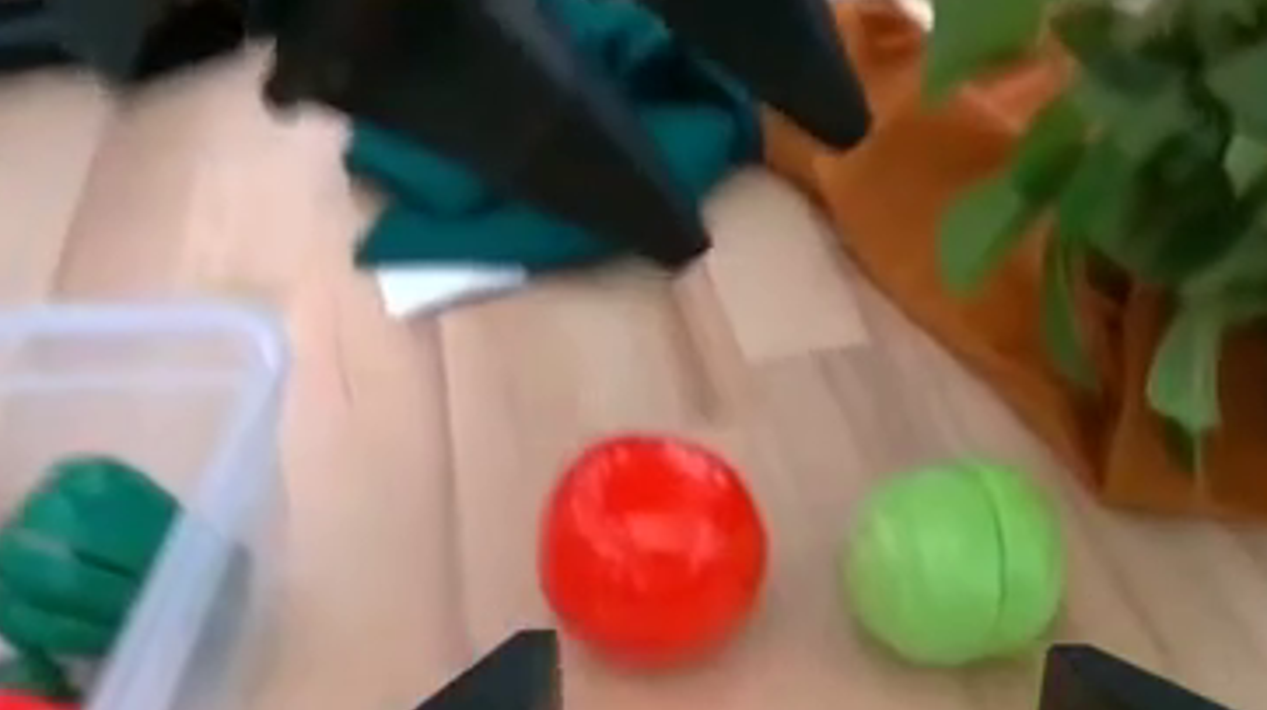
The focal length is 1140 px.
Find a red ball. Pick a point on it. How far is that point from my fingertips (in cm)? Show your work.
Where the fingertips would meet: pixel (795, 685), depth ≈ 10.9 cm
Red ball: pixel (652, 547), depth ≈ 25.2 cm
Ahead = object depth − fingertip depth = 25.2 − 10.9 = 14.3 cm
Right of the fingertips ≈ -1.8 cm
Down from the fingertips ≈ -0.6 cm
Total distance = √(ahead² + right² + down²) = √(14.3² + (-1.8)² + (-0.6)²) = 14.4 cm
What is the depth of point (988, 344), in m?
0.343
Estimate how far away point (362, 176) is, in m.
0.448
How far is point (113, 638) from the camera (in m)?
0.259
